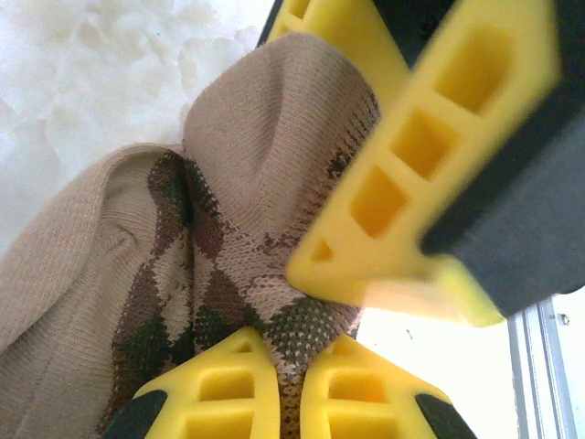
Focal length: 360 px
left-right and up-down from the gripper's centerline to the argyle sock seen at x=228, y=275 - Left: 1.5 cm, then up: 2.3 cm.
lens-to-argyle sock seen at x=228, y=275 distance - 8.6 cm.
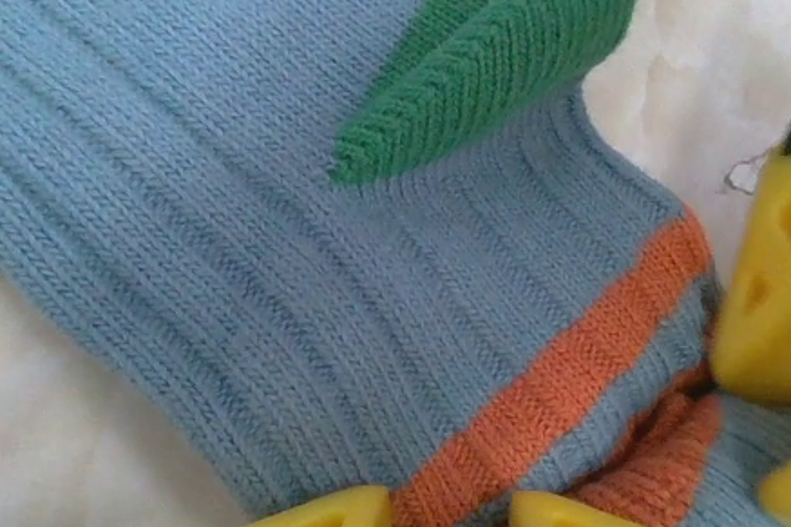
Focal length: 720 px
left-right and up-down from the gripper's centerline to the striped sock seen at x=221, y=167 - Left: 3.0 cm, then up: 4.2 cm.
lens-to-bunched orange cuff seen at x=636, y=459 distance - 10.0 cm.
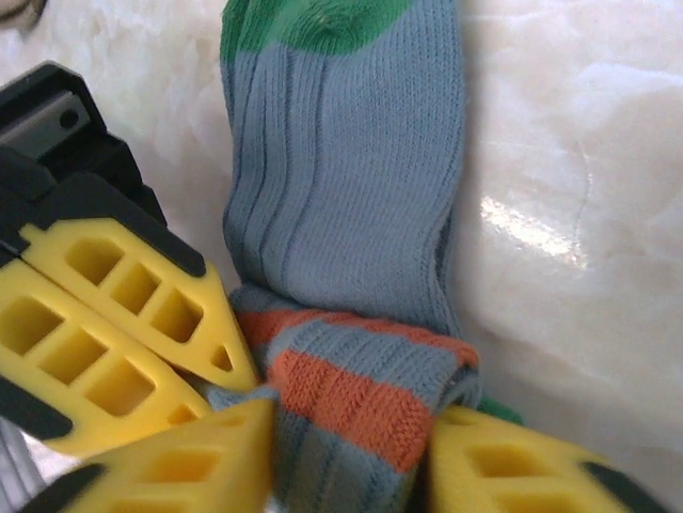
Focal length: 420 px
left-right and up-down from the gripper's centerline to the half-rolled striped sock seen at x=342, y=203 - Left: 0.0 cm, then up: 3.6 cm.
lens-to-half-rolled striped sock seen at x=342, y=203 distance - 11.5 cm.
